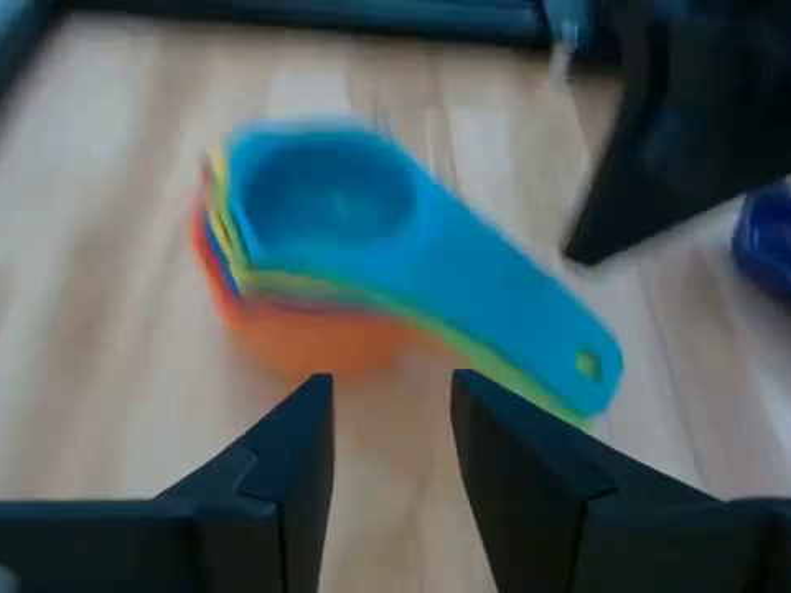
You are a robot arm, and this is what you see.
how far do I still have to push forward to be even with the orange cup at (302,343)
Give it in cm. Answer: 6.8 centimeters
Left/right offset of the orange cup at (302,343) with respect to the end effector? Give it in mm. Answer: Left: 24 millimeters
